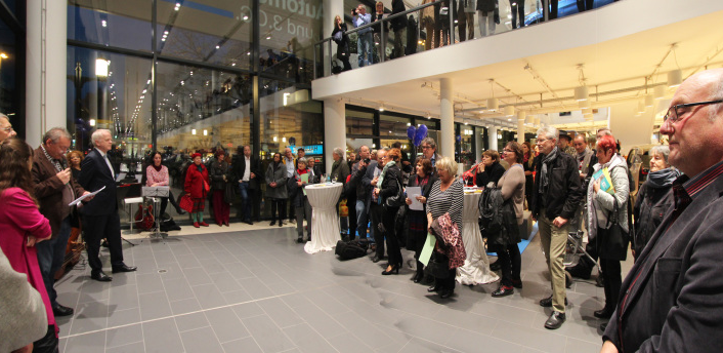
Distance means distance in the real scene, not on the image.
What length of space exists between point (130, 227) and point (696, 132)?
8.13 meters

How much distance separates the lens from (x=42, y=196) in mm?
2909

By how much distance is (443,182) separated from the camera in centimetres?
354

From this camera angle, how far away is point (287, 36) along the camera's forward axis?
934cm

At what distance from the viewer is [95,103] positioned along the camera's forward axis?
6.48 metres

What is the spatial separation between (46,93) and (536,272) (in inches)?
306

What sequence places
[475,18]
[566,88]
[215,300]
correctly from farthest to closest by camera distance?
[566,88]
[475,18]
[215,300]

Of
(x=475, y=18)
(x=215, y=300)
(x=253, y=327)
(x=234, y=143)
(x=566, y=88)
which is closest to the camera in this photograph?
(x=253, y=327)

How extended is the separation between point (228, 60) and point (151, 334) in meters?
6.98

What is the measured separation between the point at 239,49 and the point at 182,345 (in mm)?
7526

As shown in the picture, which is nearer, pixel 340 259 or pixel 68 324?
pixel 68 324

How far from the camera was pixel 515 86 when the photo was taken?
896cm

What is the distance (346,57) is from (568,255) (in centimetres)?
687

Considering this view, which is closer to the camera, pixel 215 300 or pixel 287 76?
pixel 215 300

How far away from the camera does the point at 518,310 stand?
319 centimetres

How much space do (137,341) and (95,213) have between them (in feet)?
6.56

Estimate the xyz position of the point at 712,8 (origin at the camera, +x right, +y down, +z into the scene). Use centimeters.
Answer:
(474, -226, 438)

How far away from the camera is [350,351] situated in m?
2.52

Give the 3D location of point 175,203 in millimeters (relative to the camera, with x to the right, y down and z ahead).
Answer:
(-3996, 584, 7105)

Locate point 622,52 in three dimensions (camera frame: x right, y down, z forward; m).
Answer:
(4.82, -2.28, 6.01)

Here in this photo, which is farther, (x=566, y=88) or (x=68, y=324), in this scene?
(x=566, y=88)

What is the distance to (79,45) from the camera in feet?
20.8

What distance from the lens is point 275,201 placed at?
26.2 feet
